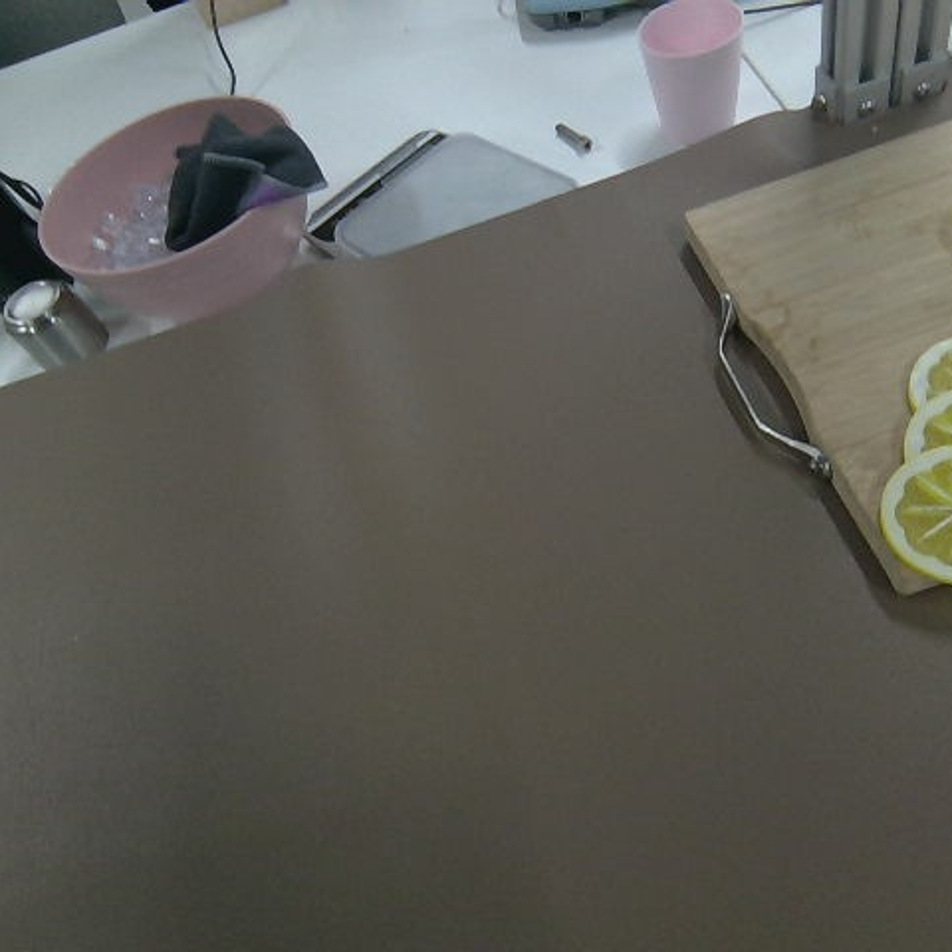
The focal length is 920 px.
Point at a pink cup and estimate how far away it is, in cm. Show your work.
Pixel: (689, 38)
Endpoints: (647, 72), (738, 72)
Apparent size = 738 - 647 = 91 px
Physical size ≈ 6.4 cm
Depth = focal length × physical size / apparent size = 920 × 6.4 / 91 = 64.7 cm
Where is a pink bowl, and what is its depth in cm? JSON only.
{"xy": [213, 276], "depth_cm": 62.1}
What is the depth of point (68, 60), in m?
1.031
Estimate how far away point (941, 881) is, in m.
0.307
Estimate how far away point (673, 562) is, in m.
0.395
